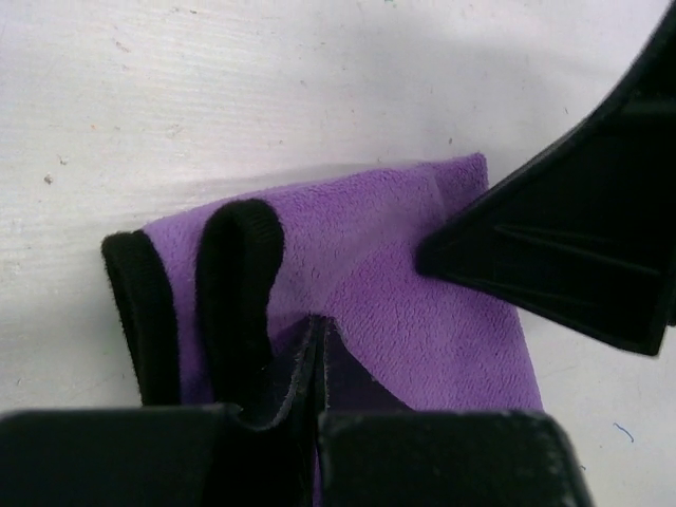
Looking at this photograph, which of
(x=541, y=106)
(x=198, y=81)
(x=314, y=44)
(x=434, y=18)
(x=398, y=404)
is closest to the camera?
(x=398, y=404)

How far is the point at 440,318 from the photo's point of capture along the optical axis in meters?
0.17

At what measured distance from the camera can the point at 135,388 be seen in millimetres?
126

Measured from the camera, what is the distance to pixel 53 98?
122mm

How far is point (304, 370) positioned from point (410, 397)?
81mm

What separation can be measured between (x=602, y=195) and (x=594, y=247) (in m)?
0.01

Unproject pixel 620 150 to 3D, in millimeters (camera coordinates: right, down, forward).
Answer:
(73, -28, 108)

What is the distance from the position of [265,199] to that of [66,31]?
79 millimetres

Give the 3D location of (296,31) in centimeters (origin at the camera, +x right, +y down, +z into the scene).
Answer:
(-2.0, -9.1, 16.4)

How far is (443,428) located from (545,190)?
0.11 meters

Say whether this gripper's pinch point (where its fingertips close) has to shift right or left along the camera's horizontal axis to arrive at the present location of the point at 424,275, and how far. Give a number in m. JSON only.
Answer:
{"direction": "right", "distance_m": 0.039}

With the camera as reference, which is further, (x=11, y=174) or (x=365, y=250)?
(x=365, y=250)

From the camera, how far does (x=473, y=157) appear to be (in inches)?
7.59

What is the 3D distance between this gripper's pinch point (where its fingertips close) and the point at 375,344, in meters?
0.02

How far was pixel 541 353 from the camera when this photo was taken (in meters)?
0.22

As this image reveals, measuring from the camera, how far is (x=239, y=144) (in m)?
0.15

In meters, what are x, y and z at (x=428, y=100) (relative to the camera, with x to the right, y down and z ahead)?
(0.040, -0.074, 0.195)

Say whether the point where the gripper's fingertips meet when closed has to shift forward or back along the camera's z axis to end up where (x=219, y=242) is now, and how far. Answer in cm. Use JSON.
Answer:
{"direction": "back", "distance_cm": 1.9}

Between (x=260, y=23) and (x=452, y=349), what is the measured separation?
0.496 feet

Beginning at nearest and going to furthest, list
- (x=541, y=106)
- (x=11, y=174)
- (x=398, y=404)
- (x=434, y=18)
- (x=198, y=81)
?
(x=398, y=404) < (x=11, y=174) < (x=198, y=81) < (x=434, y=18) < (x=541, y=106)

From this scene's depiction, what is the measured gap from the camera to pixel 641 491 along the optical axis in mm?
250

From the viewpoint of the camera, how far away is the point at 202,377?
13.0 cm

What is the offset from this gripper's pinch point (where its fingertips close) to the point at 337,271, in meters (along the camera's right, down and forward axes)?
(0.005, -0.019, 0.003)

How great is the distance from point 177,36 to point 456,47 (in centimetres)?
13.6

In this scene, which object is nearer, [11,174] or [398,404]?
[398,404]

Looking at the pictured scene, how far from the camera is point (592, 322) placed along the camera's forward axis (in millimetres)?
121

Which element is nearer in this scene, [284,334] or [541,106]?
[284,334]
